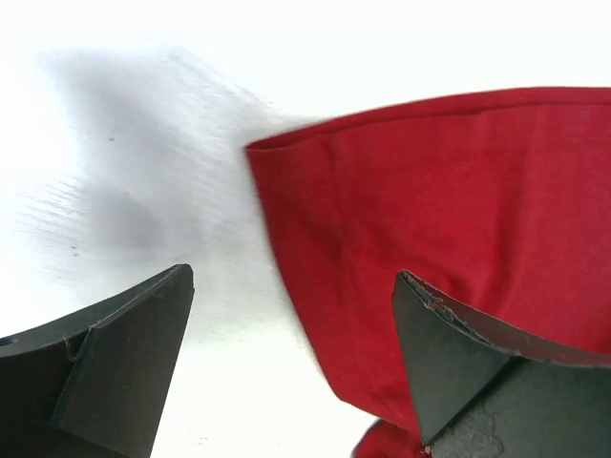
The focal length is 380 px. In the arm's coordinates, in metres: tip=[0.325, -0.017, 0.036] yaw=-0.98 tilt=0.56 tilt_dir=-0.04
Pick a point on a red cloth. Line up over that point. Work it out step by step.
Red cloth: at (478, 193)
Where the gripper would land: (274, 250)
Offset right in the image ≈ 0.112 m
Offset up in the image ≈ 0.014 m
Image right, in the arm's axes = (cos(yaw), sin(yaw)) = (cos(-0.98), sin(-0.98)) = (0.557, -0.830)
Image up, in the arm's axes = (-sin(yaw), cos(yaw)) = (0.830, 0.557)
Move = offset right × image right + offset up × image up = 0.112 × (0.557, -0.830) + 0.014 × (0.830, 0.557) = (0.074, -0.085) m
Goal = tip + move = (0.325, -0.017) + (0.074, -0.085) = (0.399, -0.102) m
Distance to move = √(0.074² + (-0.085)²) = 0.113 m
Lined up before the move (within 0.02 m)? 0.113 ≥ 0.02, so no
